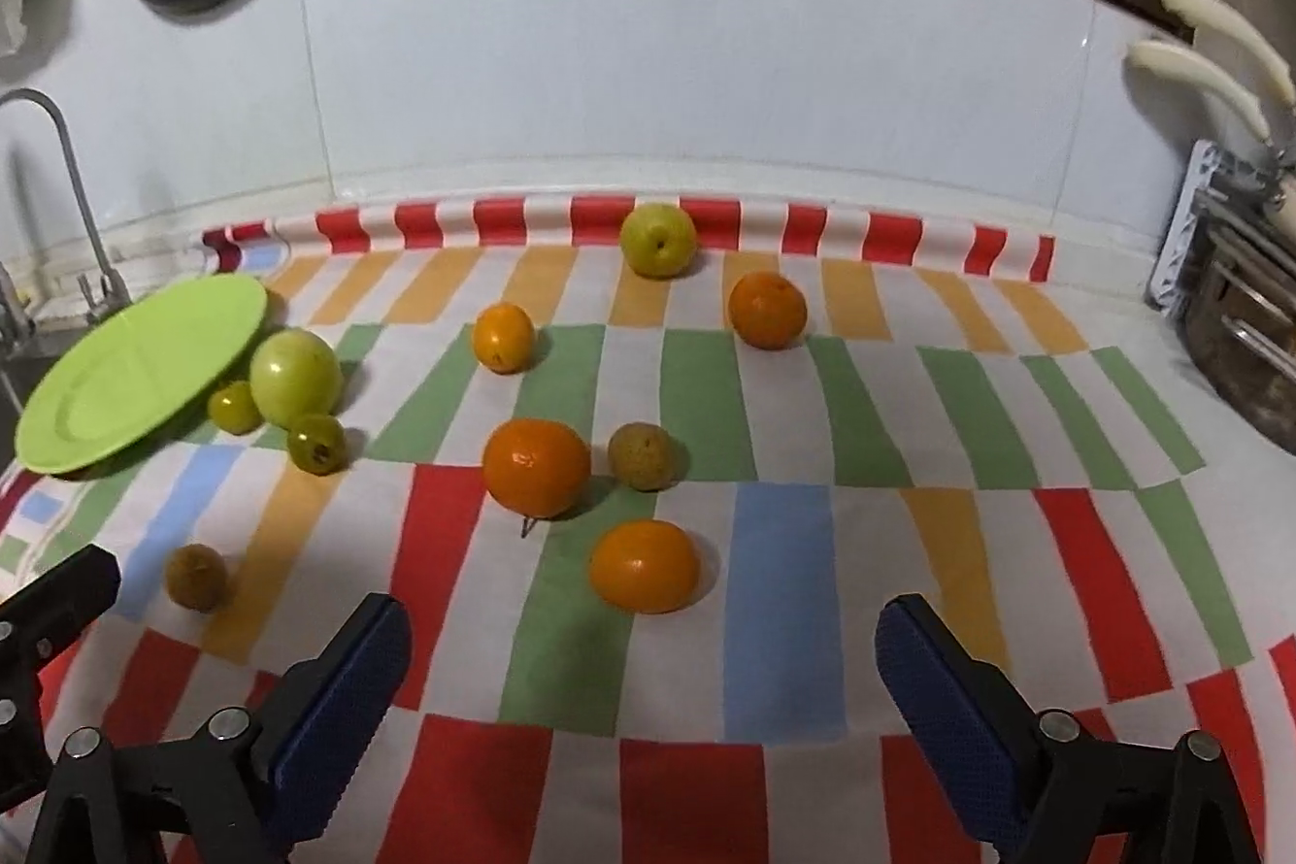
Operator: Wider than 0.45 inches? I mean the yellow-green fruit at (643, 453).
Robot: Yes.
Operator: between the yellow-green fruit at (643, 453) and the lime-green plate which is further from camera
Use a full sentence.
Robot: Of the yellow-green fruit at (643, 453) and the lime-green plate, the more remote from the camera is the lime-green plate.
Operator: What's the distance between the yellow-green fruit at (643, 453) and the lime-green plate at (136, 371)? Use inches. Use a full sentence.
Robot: A straight line from the yellow-green fruit at (643, 453) to the lime-green plate at (136, 371) would be 14.6 inches long.
